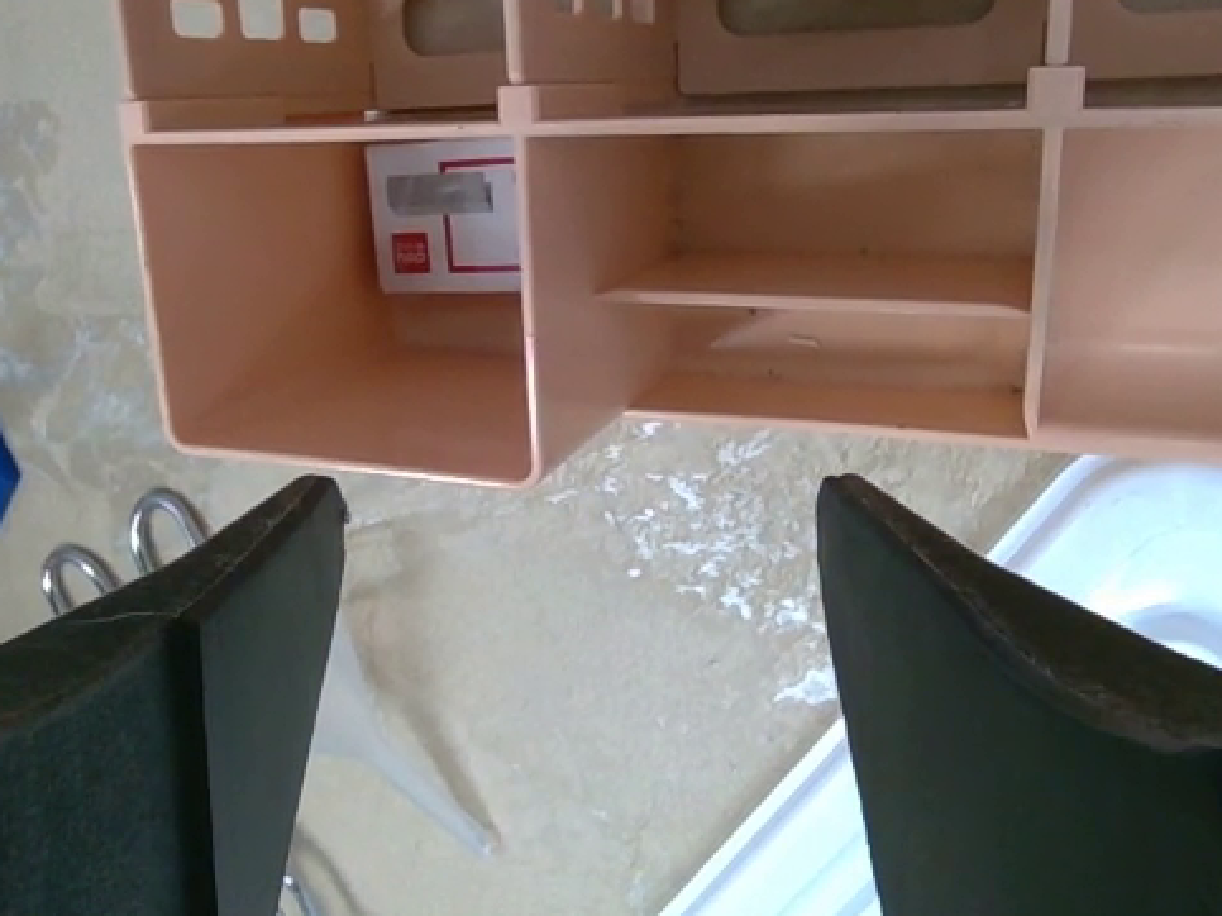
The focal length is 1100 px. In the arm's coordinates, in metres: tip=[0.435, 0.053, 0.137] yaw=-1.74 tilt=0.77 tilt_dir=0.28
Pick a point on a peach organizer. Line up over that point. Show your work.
Peach organizer: pixel (1094, 221)
Where the gripper would land: (768, 355)
Gap right in the picture ≈ 0.064 m
Gap up in the picture ≈ 0.032 m
Picture right, in the arm's axes = (cos(yaw), sin(yaw)) = (cos(-1.74), sin(-1.74)) = (-0.168, -0.986)
Picture up, in the arm's axes = (-sin(yaw), cos(yaw)) = (0.986, -0.168)
Move = gap right * picture right + gap up * picture up = 0.064 * (-0.168, -0.986) + 0.032 * (0.986, -0.168) = (0.021, -0.068) m
New position = tip + move = (0.435, 0.053) + (0.021, -0.068) = (0.456, -0.015) m
Distance to move = sqrt(0.021^2 + (-0.068)^2) = 0.071 m
Lined up before the move (within 0.02 m)? 0.071 >= 0.02, so no
